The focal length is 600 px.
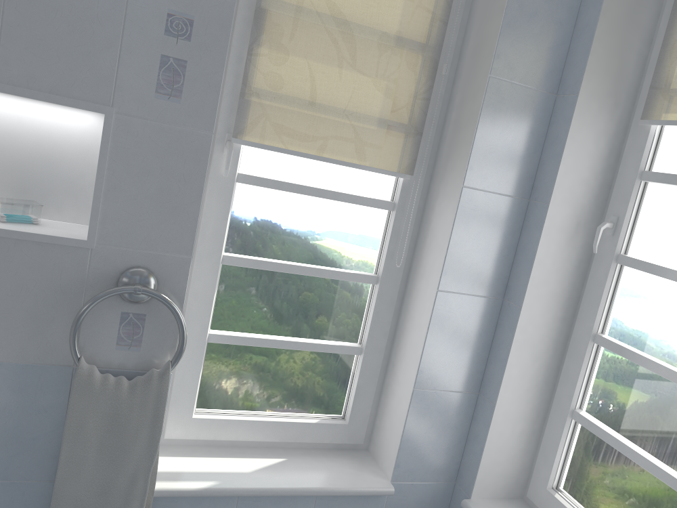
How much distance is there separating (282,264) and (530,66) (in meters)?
0.97

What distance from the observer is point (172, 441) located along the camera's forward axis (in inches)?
76.1

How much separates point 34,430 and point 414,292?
119 cm

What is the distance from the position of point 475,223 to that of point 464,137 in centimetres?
27

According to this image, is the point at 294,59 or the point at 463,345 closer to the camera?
the point at 294,59

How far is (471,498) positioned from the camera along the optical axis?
1.99 m

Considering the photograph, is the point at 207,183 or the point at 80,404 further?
the point at 207,183

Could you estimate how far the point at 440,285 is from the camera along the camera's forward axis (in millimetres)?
1884

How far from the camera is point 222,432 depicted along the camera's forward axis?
196 centimetres

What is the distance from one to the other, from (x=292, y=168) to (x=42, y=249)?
740mm

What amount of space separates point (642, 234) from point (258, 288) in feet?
3.82

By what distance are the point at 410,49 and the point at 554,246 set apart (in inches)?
29.8

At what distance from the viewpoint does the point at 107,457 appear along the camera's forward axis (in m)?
1.59

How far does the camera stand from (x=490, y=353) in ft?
6.56

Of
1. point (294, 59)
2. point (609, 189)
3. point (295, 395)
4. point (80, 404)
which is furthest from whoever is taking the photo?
point (295, 395)

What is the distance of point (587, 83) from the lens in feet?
5.84

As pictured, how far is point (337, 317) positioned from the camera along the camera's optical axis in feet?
6.63

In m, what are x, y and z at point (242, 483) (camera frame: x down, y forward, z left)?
(0.69, 1.80, 0.29)

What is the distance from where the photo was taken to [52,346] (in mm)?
1549

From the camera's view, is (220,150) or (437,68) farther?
(437,68)

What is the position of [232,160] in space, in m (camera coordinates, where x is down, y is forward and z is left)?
(-0.28, 1.78, 0.31)

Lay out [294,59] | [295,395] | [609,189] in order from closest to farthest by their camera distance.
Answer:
[294,59] → [609,189] → [295,395]

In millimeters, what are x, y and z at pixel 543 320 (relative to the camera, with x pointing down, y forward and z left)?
(214, 1922, -659)
